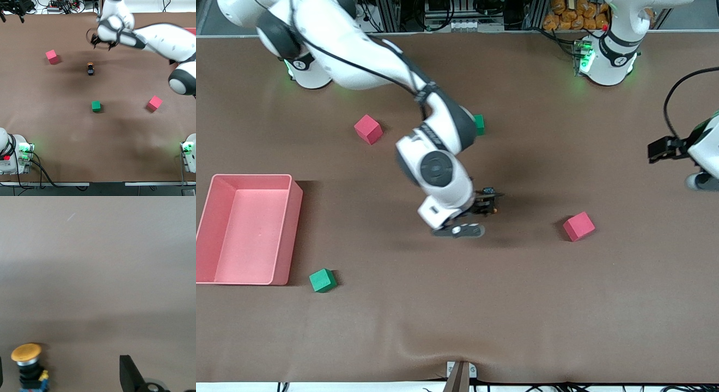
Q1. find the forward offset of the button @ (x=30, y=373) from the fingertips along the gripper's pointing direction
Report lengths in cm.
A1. 9.4

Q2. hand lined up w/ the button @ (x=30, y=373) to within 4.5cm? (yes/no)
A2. no

